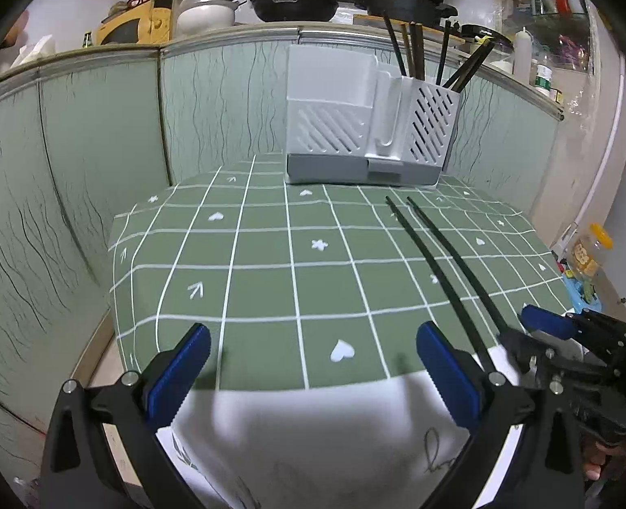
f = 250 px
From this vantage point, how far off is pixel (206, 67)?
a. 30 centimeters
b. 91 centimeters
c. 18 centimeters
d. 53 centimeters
d. 53 centimeters
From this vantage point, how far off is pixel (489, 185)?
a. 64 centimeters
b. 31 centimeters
a. 64 centimeters
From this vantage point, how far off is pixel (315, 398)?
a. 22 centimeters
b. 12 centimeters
b. 12 centimeters
